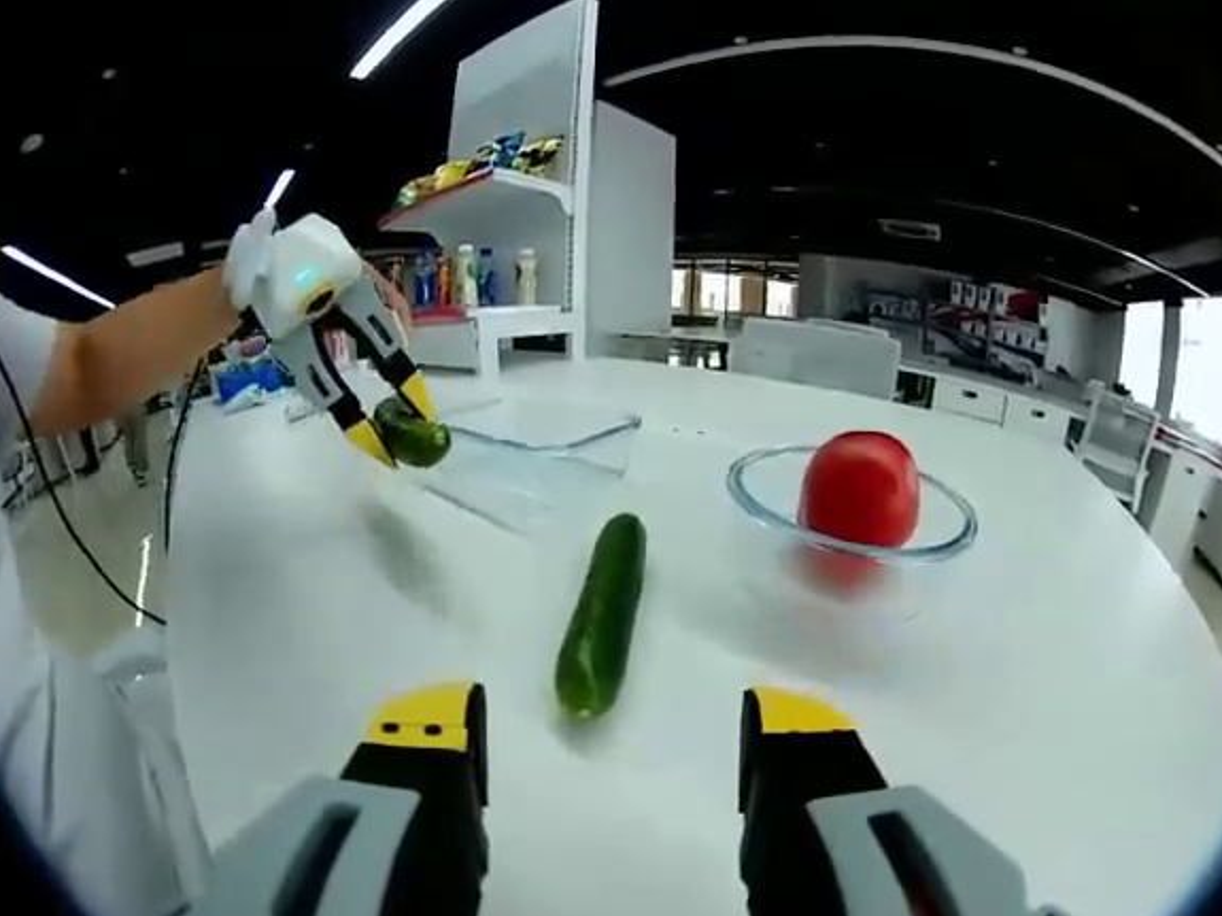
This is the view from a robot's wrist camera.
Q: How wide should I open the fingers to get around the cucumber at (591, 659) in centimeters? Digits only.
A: 3.0
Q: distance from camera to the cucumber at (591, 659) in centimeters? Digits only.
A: 17.7
